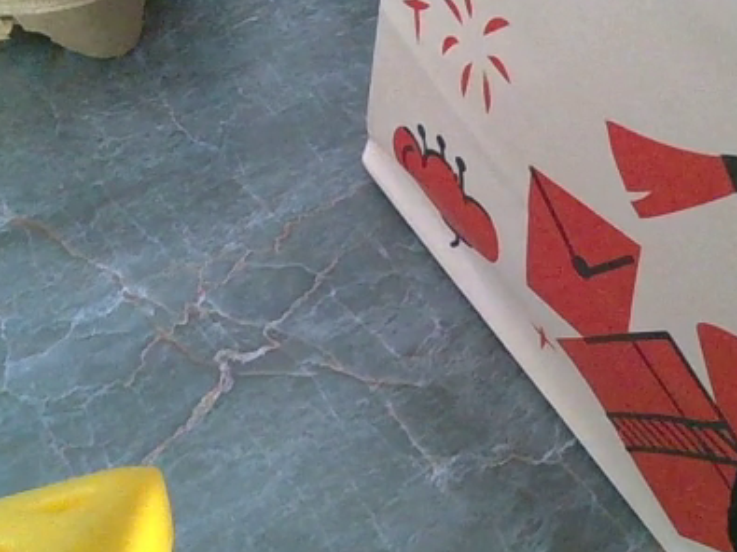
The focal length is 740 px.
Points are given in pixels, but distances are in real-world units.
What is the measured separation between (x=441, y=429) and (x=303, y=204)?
67 mm

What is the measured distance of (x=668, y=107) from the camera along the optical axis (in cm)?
9.0

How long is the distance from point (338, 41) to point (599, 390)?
130 mm

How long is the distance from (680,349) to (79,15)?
15.8 cm

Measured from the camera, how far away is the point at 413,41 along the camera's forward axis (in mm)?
139

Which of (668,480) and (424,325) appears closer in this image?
(668,480)

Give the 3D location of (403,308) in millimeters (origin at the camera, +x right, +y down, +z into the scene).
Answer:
(9, 8, 177)

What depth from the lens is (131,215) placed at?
0.186 meters

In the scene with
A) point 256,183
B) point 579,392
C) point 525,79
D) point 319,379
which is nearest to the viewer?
point 525,79

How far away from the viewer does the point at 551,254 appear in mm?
129

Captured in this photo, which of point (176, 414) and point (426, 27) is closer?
point (426, 27)

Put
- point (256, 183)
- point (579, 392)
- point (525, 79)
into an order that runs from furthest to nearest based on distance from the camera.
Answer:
point (256, 183) > point (579, 392) > point (525, 79)

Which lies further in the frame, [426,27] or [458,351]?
[458,351]

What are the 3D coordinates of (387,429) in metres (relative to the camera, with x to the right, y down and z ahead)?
(0.004, 0.034, 0.164)

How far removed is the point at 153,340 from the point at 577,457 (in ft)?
0.323

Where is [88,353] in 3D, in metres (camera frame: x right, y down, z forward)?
(-0.062, 0.017, 0.170)

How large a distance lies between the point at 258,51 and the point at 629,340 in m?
0.140

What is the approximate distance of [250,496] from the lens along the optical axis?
6.18 inches

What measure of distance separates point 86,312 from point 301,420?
56 mm

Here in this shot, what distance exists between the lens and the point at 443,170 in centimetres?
15.3

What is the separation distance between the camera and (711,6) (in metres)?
0.078

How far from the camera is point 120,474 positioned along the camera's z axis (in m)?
0.091

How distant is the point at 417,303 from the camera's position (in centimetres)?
17.8
